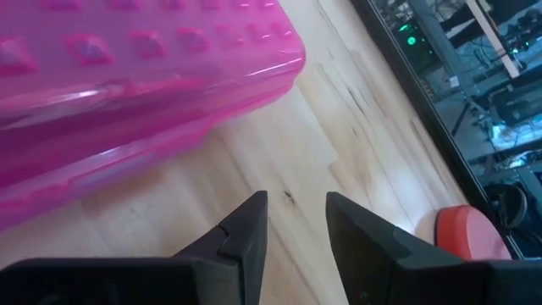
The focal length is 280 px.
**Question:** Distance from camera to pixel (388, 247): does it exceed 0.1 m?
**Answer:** No.

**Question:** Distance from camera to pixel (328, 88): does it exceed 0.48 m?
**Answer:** No.

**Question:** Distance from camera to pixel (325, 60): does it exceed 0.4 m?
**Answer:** No.

